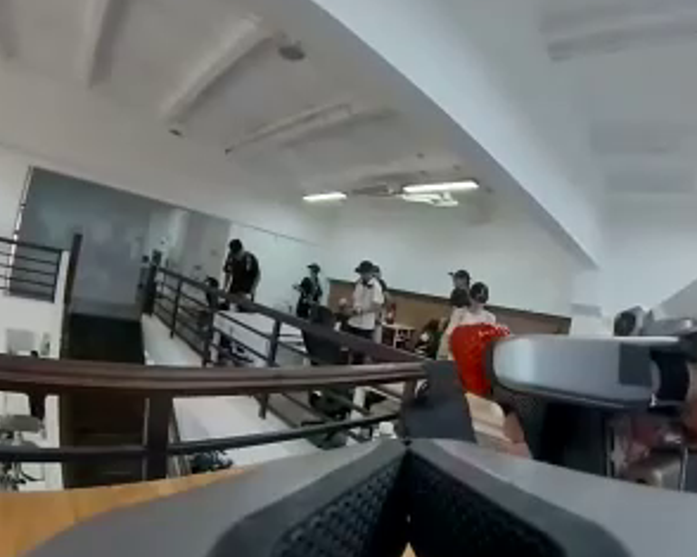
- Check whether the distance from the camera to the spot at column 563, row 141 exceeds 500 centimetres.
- No.
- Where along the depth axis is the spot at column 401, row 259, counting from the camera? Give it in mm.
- Roughly 5233 millimetres from the viewpoint.
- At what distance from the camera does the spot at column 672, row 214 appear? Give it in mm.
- Roughly 2884 millimetres.
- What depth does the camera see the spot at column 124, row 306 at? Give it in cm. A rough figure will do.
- Looks like 520 centimetres.
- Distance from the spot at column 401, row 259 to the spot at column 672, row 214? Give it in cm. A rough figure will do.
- That's roughly 357 centimetres.
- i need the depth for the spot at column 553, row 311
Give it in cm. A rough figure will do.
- It's about 375 centimetres away.
